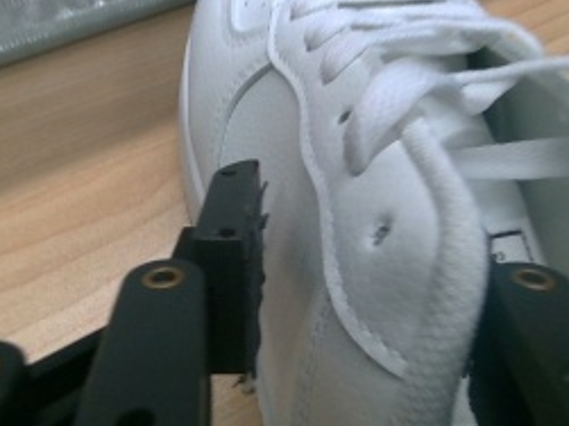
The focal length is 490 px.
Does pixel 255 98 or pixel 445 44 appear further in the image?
pixel 255 98

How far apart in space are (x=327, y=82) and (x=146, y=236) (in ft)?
0.307

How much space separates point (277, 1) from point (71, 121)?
0.096 metres

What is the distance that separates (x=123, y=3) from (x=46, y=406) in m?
0.186

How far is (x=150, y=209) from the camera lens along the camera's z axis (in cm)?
17.4

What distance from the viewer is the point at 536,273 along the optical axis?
0.247 feet

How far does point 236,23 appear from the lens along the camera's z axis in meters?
0.143

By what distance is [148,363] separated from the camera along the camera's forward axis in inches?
2.34

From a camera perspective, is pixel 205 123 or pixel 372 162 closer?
pixel 372 162

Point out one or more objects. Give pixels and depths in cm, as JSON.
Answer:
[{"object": "shoe", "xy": [343, 109], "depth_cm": 9.4}]

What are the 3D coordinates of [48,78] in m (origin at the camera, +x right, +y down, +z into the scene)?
(-0.093, -0.053, 0.194)

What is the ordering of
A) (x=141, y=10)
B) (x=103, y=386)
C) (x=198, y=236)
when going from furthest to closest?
1. (x=141, y=10)
2. (x=198, y=236)
3. (x=103, y=386)

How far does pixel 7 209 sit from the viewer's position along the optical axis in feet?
0.554

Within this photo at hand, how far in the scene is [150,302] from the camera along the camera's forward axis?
0.070 meters

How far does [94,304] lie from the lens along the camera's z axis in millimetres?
158

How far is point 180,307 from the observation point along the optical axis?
0.226 ft

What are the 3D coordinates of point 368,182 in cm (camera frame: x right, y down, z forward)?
(1.4, -0.5, 7.9)

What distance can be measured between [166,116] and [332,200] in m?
0.124
